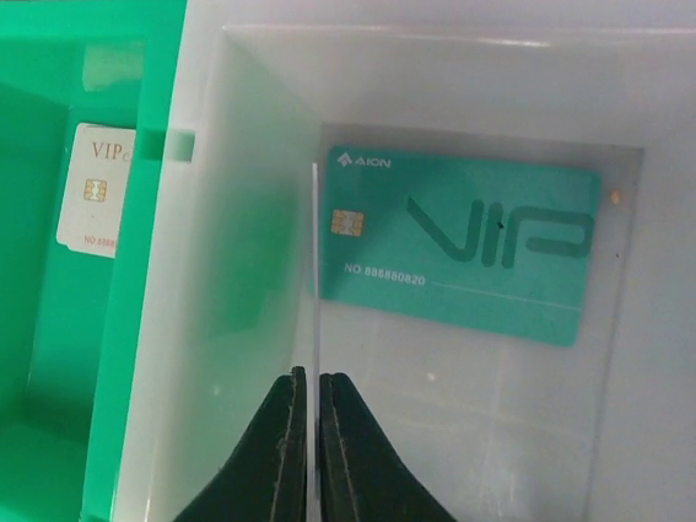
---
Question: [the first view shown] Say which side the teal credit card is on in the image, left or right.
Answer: Right

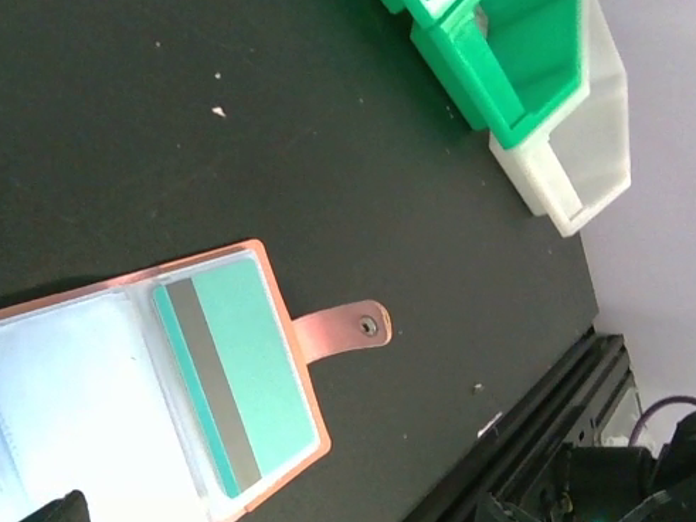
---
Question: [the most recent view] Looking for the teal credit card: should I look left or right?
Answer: Left

